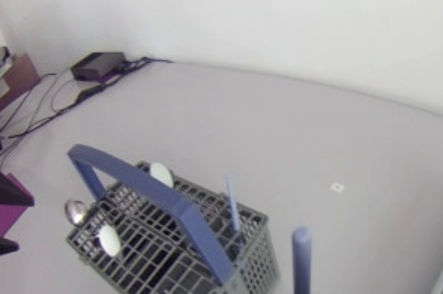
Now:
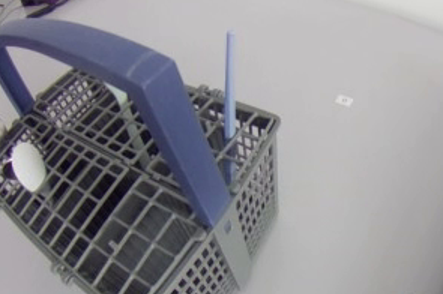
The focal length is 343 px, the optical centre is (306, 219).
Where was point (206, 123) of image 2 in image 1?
[222, 221]
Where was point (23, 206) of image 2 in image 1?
[105, 264]
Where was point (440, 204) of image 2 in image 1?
[405, 266]
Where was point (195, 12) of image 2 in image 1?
[225, 105]
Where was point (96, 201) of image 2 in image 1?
[156, 266]
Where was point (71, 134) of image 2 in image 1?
[136, 220]
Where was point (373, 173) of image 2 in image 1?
[353, 244]
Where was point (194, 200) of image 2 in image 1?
[212, 270]
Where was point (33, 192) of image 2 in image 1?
[113, 257]
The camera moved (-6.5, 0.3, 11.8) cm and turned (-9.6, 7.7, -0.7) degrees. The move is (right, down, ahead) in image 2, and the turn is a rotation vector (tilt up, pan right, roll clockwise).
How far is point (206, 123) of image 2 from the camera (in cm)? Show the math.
In image 1: (222, 221)
Lens distortion: too large to triangulate
Estimated depth ≈ 19.9 cm
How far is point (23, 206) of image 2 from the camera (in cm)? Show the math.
In image 1: (105, 264)
Lens distortion: too large to triangulate
Estimated depth ≈ 17.1 cm
